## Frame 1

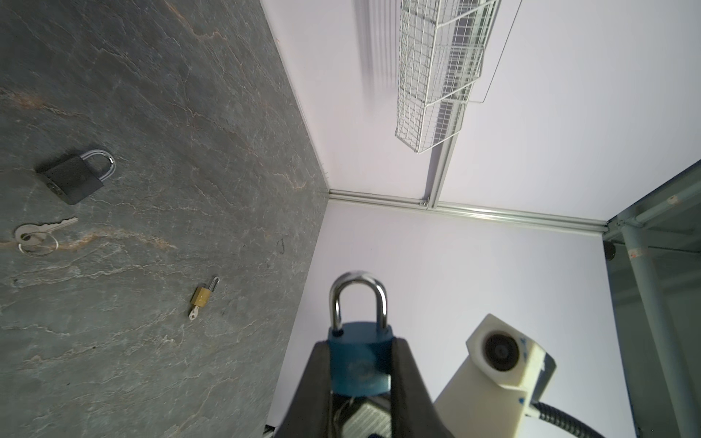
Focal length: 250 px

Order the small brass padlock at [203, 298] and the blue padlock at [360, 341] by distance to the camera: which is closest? Going with the blue padlock.
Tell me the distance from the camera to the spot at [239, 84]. The spot at [239, 84] sits about 40.9 centimetres away.
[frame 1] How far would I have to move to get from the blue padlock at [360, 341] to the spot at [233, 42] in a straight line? It comes to 46.1 centimetres.
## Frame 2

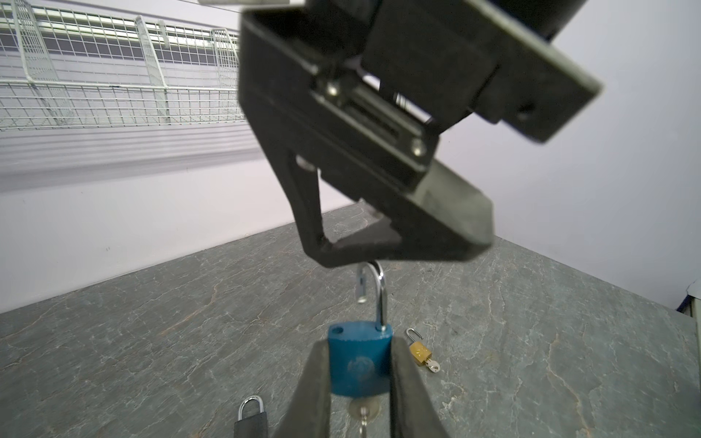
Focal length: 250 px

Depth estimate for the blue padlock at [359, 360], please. Estimated at 9.0 centimetres.
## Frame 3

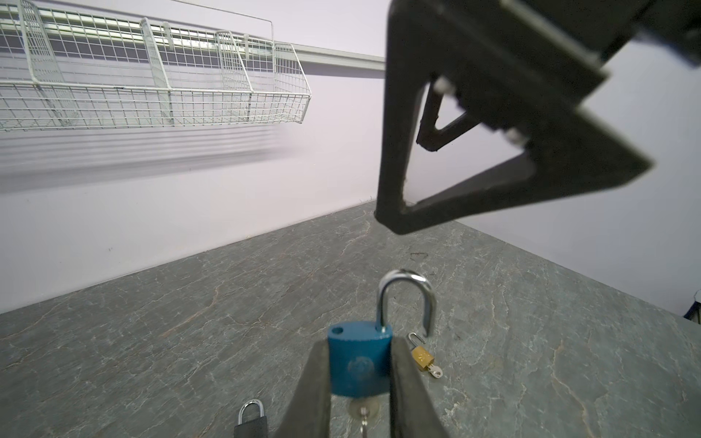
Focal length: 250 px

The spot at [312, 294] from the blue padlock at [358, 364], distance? Roughly 36.7 centimetres in a straight line.
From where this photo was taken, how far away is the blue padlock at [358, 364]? Estimated at 9.0 centimetres.
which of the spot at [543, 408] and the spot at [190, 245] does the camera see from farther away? Looks like the spot at [190, 245].
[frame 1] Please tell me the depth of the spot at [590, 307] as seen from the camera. Around 74.1 centimetres.
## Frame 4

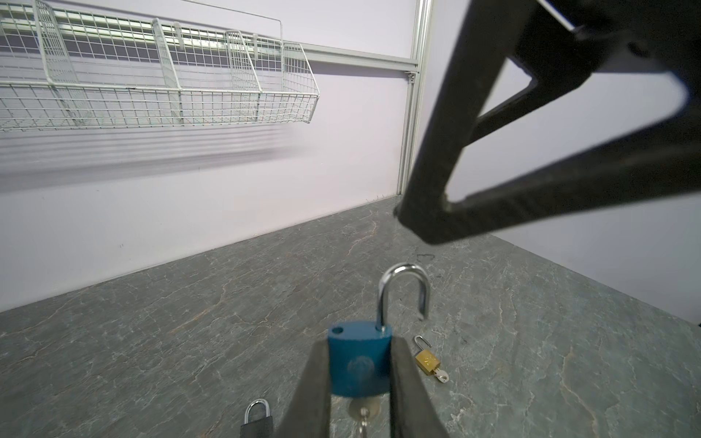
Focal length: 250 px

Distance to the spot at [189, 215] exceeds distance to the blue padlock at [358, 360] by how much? About 44.5 centimetres.
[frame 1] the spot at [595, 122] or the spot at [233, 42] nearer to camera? The nearer one is the spot at [233, 42].
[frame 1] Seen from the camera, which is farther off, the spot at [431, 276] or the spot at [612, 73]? The spot at [431, 276] is further.
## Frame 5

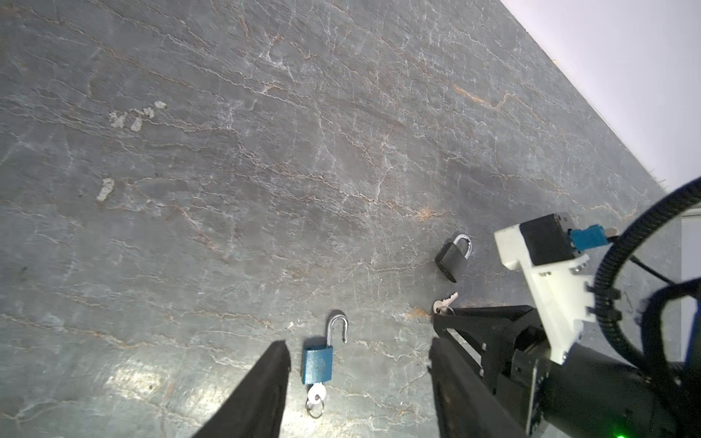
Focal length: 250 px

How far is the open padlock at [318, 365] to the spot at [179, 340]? Close to 10.5 centimetres.
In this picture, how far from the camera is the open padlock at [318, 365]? Its depth is about 20.4 centimetres.
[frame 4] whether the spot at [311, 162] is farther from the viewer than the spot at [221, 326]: Yes.
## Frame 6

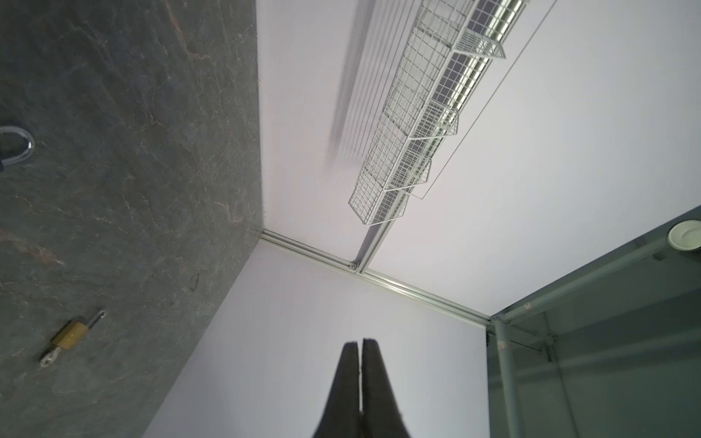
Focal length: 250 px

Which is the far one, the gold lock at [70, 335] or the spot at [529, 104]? The more distant is the spot at [529, 104].
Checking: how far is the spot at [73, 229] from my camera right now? 25.0 centimetres.
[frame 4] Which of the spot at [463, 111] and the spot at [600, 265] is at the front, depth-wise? Looks like the spot at [463, 111].
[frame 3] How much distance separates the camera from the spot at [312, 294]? I'd say 43.9 centimetres.
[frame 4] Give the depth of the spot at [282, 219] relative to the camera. Depth: 67.4 centimetres.
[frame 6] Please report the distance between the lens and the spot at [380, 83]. Maybe 49.7 centimetres.
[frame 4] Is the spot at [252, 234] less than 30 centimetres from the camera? No.
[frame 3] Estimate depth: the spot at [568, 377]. Close to 32.3 centimetres.
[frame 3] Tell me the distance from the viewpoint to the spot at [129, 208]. Roughly 47.4 centimetres from the viewpoint.
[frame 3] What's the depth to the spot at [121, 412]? The depth is 27.2 centimetres.
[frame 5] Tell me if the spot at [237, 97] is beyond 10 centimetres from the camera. Yes.
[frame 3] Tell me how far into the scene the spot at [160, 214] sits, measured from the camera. Depth: 50.6 centimetres.
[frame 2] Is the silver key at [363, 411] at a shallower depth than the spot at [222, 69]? Yes.
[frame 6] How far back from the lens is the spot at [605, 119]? 42.2 centimetres from the camera.
